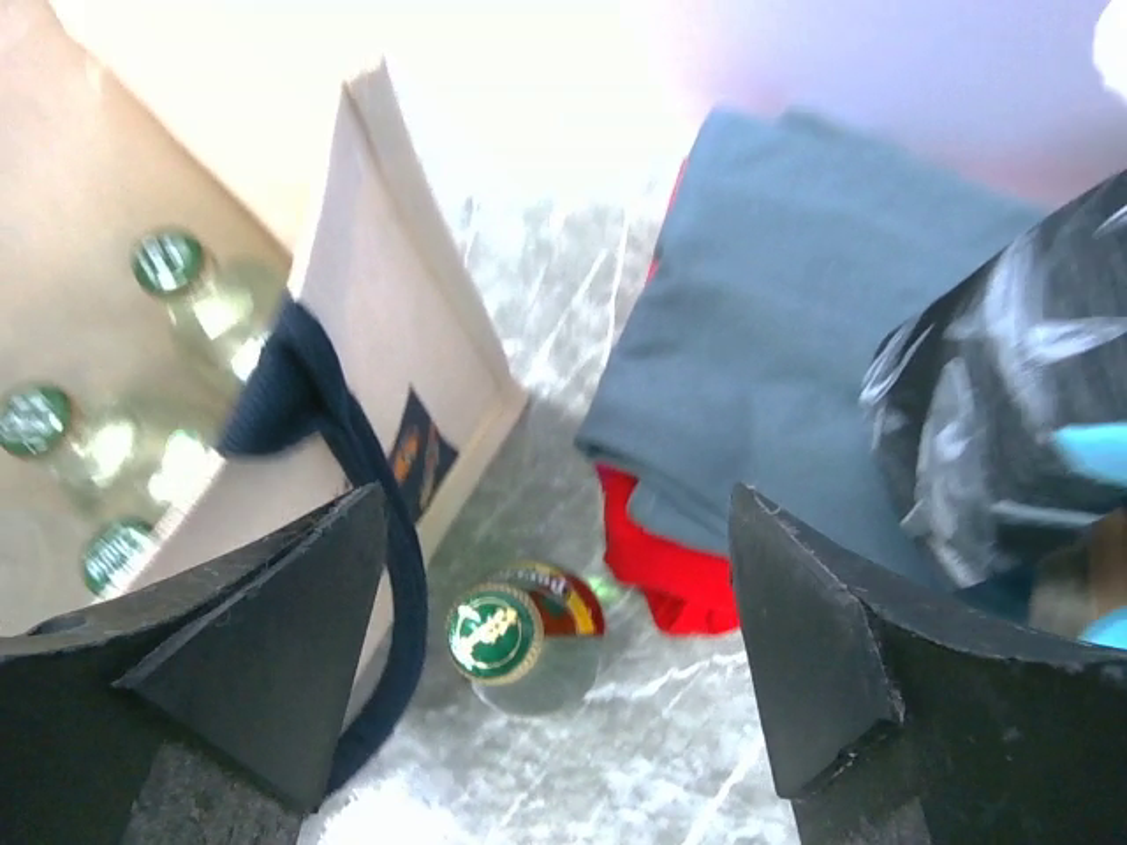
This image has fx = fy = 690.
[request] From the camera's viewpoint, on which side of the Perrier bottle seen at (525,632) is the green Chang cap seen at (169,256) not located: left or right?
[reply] right
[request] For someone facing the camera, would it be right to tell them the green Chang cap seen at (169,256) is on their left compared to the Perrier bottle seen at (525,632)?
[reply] no
